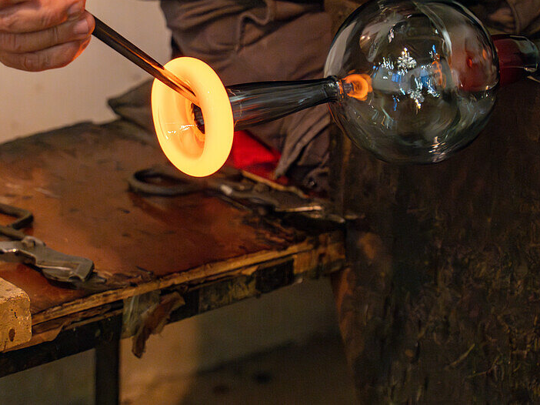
From the blown glass sphere at (412, 76), how far is the spot at (93, 305)? (in millimetres) Answer: 351 millimeters
From the spot at (535, 13), how far is the orange glowing glass disc at (183, 125)? (in millimetres) Answer: 495 millimeters
From the spot at (353, 192), how far is the spot at (50, 324)? (in millimetres) Answer: 355 millimeters
At what distance from the camera does the blown glass sphere at (412, 76) appear? (in millimetres) Answer: 875 millimeters
